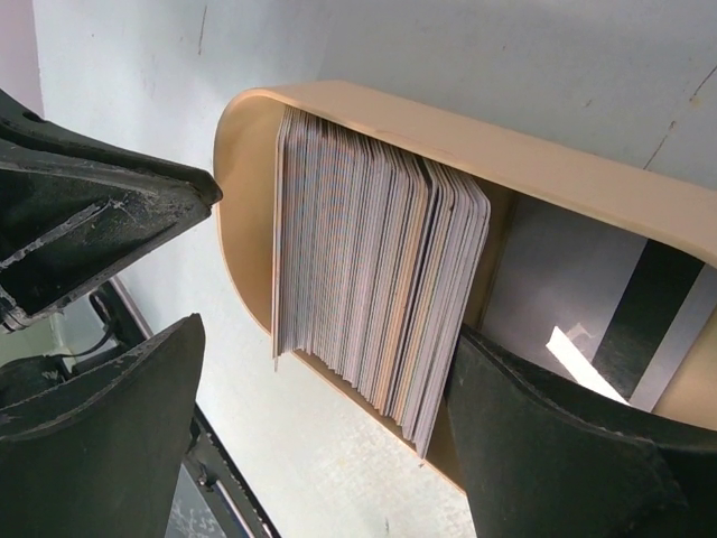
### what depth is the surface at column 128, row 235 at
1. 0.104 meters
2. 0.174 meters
2. 0.174 meters

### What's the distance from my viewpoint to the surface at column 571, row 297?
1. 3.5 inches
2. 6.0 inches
2. 6.0 inches

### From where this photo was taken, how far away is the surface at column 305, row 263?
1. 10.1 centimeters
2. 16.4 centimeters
2. 16.4 centimeters

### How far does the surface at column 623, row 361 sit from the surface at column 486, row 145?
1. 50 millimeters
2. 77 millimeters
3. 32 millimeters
2. 77 millimeters

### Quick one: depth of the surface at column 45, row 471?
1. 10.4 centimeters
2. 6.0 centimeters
2. 6.0 centimeters

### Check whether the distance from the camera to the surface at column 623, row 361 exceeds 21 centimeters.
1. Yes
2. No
2. No

